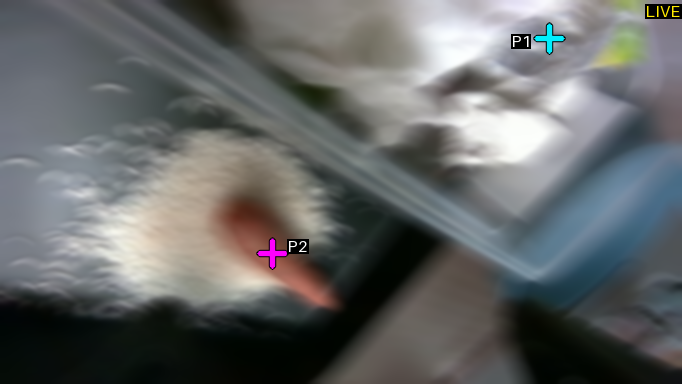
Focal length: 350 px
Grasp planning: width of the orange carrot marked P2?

Approximately 2.4 centimeters

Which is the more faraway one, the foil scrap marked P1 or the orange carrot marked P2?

The orange carrot

